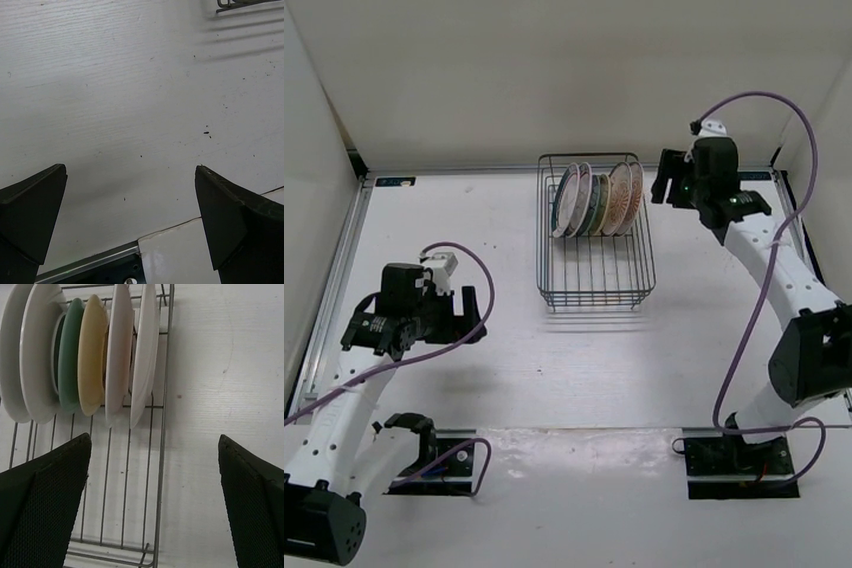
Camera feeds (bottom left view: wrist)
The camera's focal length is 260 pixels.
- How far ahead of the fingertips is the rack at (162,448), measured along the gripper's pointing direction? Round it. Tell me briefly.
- About 4in, forward only.
